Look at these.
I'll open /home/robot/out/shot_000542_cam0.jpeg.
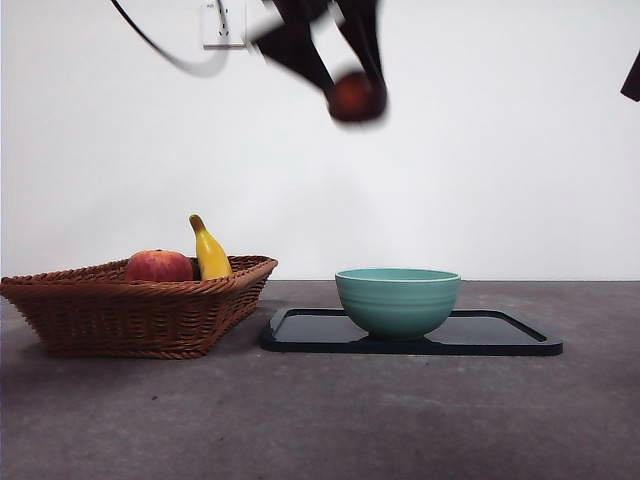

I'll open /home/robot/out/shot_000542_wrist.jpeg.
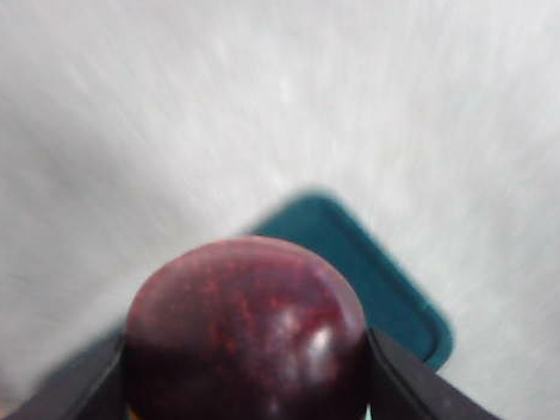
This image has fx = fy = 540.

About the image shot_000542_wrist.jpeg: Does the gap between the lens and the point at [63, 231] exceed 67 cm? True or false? False
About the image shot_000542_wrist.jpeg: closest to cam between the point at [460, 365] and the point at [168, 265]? point at [168, 265]
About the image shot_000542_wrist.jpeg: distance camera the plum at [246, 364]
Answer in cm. 9.8
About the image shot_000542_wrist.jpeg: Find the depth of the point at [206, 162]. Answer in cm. 43.2
